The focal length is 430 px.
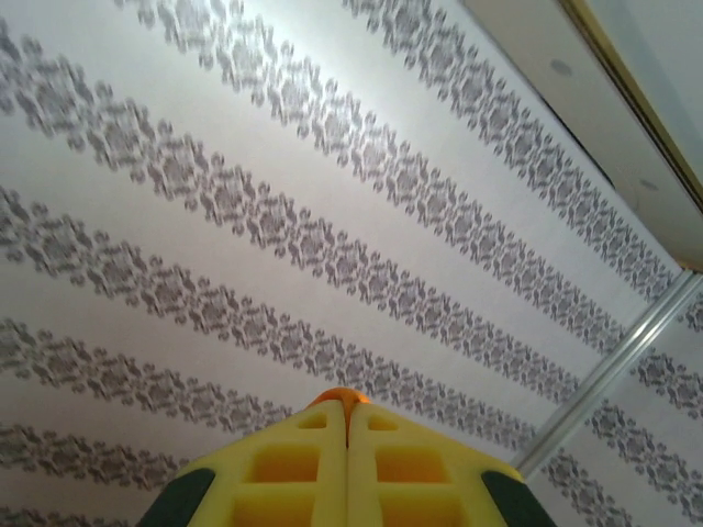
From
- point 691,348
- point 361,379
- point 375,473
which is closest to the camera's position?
point 375,473

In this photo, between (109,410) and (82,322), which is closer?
(82,322)

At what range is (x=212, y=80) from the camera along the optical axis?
0.429 m

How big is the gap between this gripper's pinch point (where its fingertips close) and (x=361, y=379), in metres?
0.599

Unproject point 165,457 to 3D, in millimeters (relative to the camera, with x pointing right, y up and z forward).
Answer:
(-254, -270, 608)

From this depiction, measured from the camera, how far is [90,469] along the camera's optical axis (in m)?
0.573

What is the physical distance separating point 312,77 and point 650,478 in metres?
0.865

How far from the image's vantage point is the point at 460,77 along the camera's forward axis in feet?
1.710

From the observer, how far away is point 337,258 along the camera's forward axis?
0.568 meters

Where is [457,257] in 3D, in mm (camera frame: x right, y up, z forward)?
(167, 14, 638)

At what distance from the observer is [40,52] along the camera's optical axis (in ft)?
1.221

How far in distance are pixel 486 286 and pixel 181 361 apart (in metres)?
0.461

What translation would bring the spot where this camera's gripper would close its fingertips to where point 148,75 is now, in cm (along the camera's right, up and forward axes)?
(-18.7, 21.7, 31.4)

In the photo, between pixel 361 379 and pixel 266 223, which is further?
pixel 361 379

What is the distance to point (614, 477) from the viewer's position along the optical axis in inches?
31.22

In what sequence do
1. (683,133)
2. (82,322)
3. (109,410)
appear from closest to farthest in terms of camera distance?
(82,322) → (109,410) → (683,133)

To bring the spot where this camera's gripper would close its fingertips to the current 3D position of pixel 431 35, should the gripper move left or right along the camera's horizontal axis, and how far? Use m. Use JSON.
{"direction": "right", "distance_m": 0.098}

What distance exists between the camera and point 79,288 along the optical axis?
1.539ft

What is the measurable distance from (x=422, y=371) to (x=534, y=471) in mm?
414

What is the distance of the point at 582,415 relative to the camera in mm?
874

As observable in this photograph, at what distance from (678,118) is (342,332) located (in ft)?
9.393

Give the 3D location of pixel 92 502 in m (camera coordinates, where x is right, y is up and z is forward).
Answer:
(-0.352, -0.329, 0.597)

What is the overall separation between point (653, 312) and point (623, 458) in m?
0.289

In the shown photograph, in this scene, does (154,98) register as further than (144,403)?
No

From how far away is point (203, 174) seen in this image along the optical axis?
46.4 cm

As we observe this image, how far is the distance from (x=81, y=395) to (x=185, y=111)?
1.198 ft

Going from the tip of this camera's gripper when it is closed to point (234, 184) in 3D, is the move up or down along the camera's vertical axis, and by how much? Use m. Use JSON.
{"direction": "up", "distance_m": 0.126}
